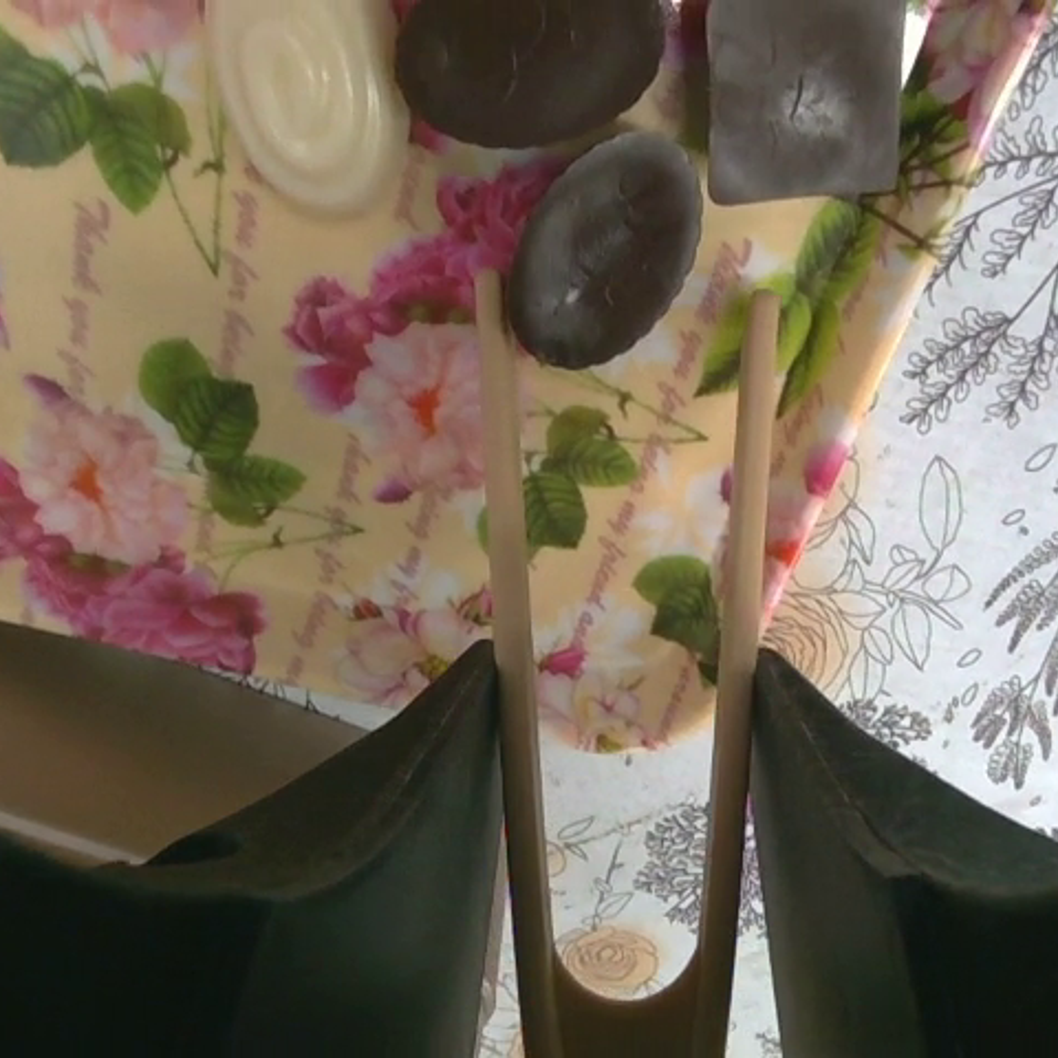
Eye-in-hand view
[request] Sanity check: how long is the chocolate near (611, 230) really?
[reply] Around 3.7 cm long.
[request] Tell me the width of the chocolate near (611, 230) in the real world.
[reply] Probably around 2.4 cm.
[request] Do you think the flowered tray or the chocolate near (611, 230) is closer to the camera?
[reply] The chocolate, it seems.
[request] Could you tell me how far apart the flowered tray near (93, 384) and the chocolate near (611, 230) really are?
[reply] That's roughly 9.7 cm.
